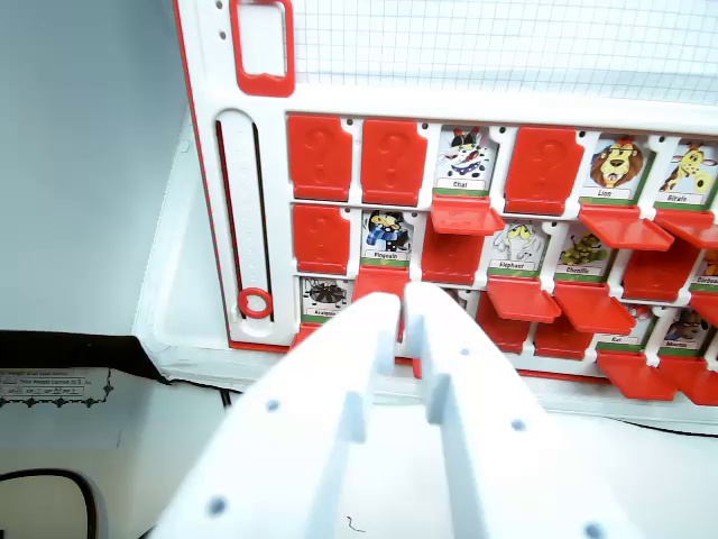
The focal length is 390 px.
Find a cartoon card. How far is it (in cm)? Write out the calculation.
Location: (467, 151)
Endpoints: (464, 194), (468, 127)
Size in the image = sqrt((468 - 464)**2 + (194 - 127)**2) = 67 px
Physical size ~ 3.0 cm
Depth = focal length * physical size / size in the image = 390 * 3.0 / 67 = 17.5 cm
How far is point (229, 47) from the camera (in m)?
0.158
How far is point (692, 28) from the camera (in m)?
0.139
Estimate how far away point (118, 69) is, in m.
0.214
